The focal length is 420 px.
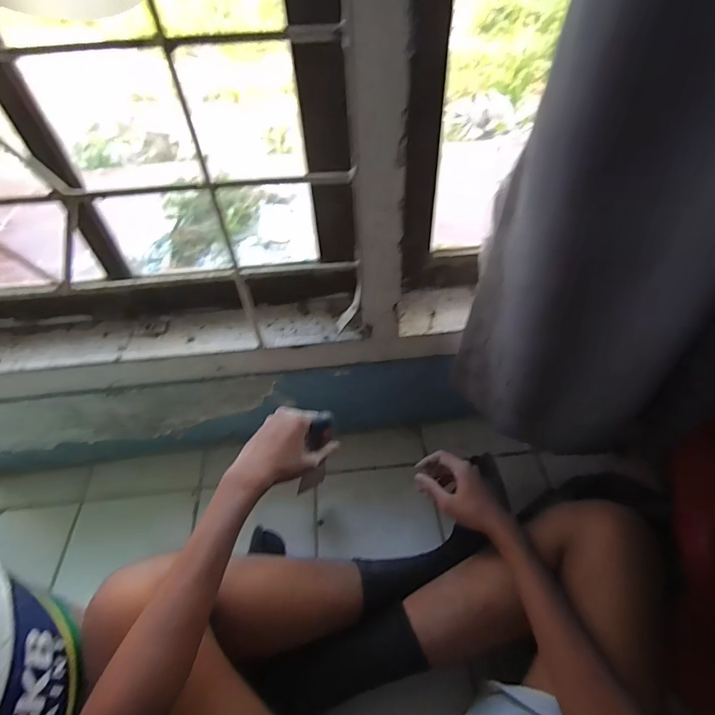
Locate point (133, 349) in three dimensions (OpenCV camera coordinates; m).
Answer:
(-0.318, -0.009, 0.619)

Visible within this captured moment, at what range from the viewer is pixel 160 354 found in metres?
0.620

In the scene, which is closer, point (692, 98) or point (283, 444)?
point (692, 98)

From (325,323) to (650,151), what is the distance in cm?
43.3

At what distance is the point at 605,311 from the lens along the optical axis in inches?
15.99

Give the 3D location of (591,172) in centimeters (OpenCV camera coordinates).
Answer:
(19.6, -15.3, 34.8)

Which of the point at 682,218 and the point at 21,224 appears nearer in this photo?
the point at 682,218

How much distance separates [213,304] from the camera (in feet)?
2.167

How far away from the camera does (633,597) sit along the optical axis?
42.4 cm

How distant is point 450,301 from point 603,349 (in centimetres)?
27.2

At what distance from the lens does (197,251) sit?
3.688 ft

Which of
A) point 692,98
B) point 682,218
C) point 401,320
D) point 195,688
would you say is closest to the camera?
point 692,98

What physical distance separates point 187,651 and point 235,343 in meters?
0.375

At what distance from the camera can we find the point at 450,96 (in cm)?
224.4

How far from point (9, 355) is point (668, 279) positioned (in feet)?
2.699

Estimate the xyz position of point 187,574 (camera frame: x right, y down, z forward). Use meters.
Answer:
(-0.161, 0.208, 0.398)

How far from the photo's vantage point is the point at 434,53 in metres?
0.452

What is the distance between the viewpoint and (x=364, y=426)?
0.814 metres

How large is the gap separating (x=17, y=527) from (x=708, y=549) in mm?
1060

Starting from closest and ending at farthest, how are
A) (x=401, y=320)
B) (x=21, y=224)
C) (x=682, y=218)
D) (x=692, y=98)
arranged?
1. (x=692, y=98)
2. (x=682, y=218)
3. (x=21, y=224)
4. (x=401, y=320)

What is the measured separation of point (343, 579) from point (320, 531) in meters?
0.158

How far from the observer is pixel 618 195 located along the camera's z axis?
1.158 feet

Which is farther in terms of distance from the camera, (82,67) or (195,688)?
(82,67)
